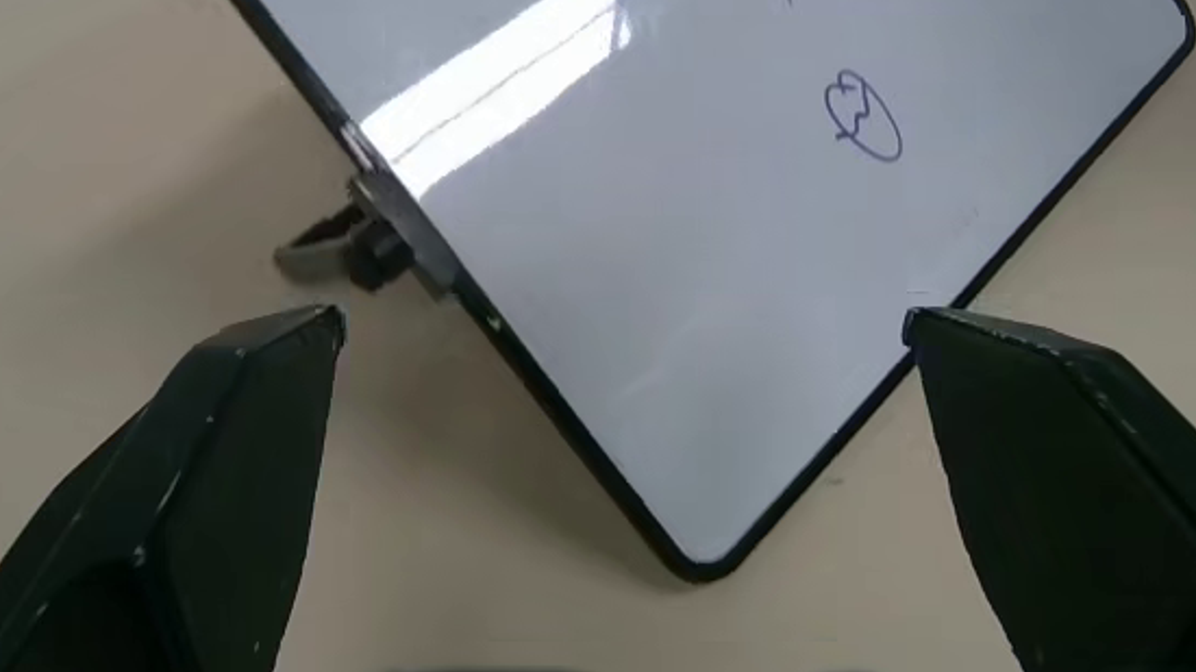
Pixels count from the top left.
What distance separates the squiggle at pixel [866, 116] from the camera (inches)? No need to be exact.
10 in
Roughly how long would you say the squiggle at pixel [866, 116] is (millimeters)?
31 mm
